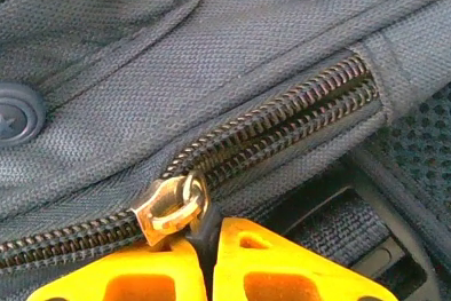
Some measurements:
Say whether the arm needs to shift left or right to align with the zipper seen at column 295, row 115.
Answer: right
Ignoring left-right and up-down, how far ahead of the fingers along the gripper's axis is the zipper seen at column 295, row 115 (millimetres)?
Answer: 12 mm
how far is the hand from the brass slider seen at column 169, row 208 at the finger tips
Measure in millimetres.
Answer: 24 mm
